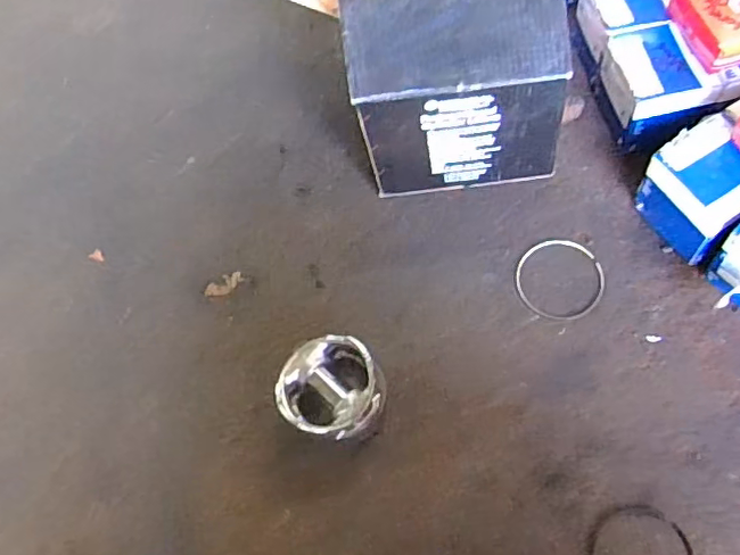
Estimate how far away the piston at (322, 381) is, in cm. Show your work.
Edges: (273, 388), (384, 388)
Physical span ≈ 11.1 cm
Span in pixels = 384 - 273 = 111 px
Focal length ≈ 640 px
Distance = focal length * physical span / span in pixels = 640 * 11.1 / 111 = 64.0 cm
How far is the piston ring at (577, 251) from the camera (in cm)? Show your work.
Edges: (513, 280), (607, 280)
Physical span ≈ 10.6 cm
Span in pixels = 607 - 513 = 94 px
Distance = focal length * physical span / span in pixels = 640 * 10.6 / 94 = 72.2 cm
